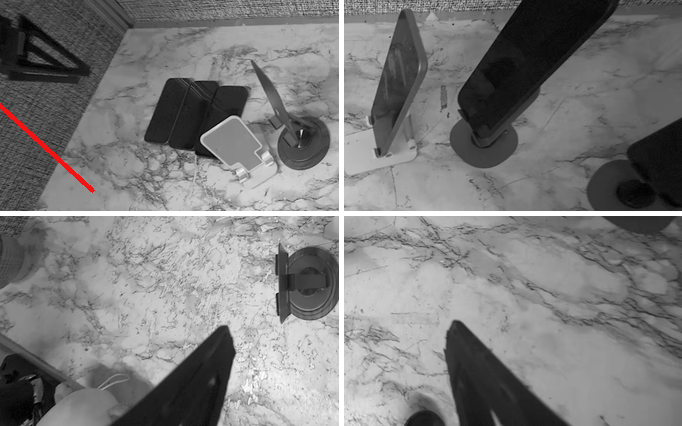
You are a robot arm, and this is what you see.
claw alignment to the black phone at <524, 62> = 0.192m to the right and 0.098m up
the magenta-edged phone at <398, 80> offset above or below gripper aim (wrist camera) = 0.083m up
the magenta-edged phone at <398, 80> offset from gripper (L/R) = 0.072m to the right
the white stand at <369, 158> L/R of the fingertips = right
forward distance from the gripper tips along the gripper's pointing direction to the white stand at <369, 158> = 0.300m
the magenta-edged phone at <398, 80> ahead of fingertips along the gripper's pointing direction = 0.205m
